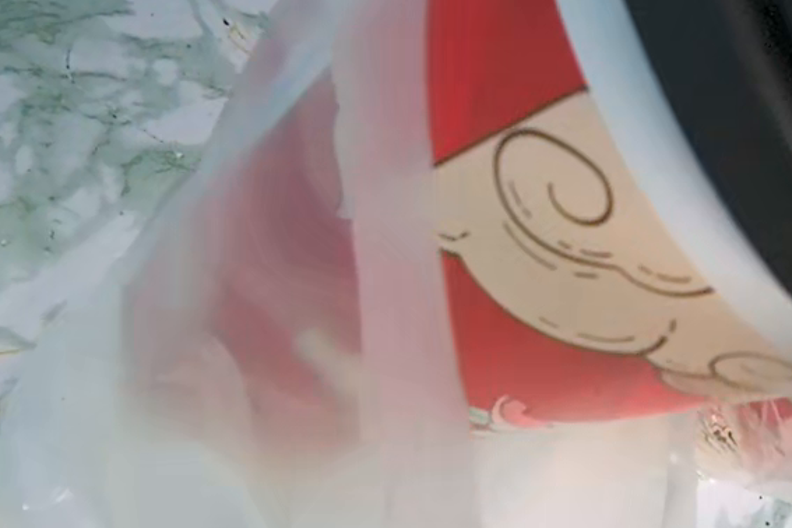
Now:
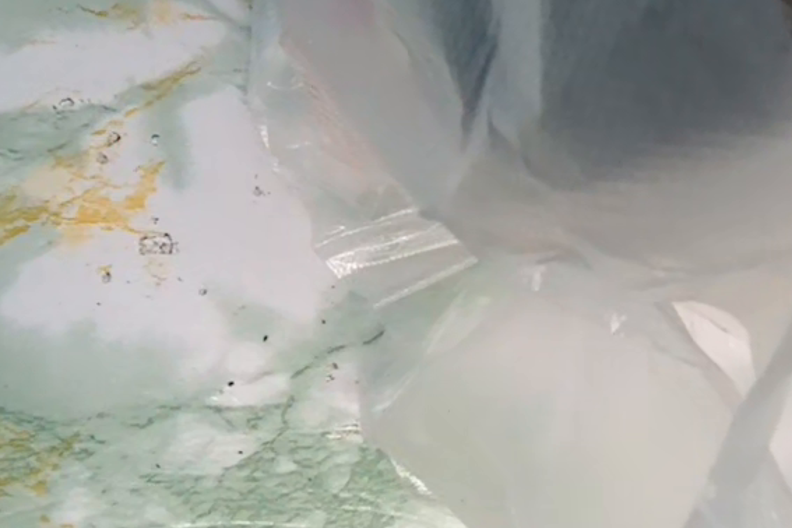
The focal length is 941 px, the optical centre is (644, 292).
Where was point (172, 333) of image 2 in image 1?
out of view
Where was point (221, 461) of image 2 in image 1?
out of view
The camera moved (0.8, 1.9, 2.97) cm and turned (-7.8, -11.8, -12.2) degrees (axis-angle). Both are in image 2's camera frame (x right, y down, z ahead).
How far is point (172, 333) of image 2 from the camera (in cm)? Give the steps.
Same point in image 1: out of view, so can't triangulate
Depth ~ 28.0 cm
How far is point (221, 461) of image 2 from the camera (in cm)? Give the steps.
Same point in image 1: out of view, so can't triangulate
Depth ~ 28.9 cm
